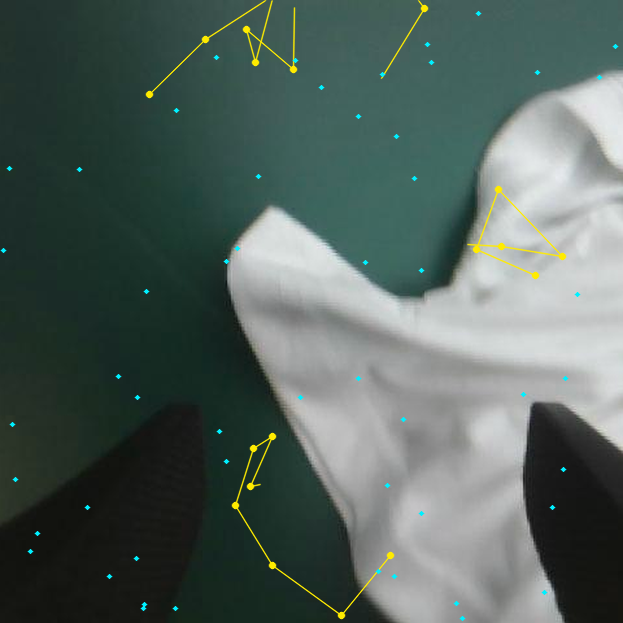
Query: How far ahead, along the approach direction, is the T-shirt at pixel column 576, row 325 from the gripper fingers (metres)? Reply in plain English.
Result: About 0.104 m, forward only.
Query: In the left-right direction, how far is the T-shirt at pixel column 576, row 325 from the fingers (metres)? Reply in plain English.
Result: Roughly 0.074 m to the right for the T-shirt at pixel column 576, row 325.
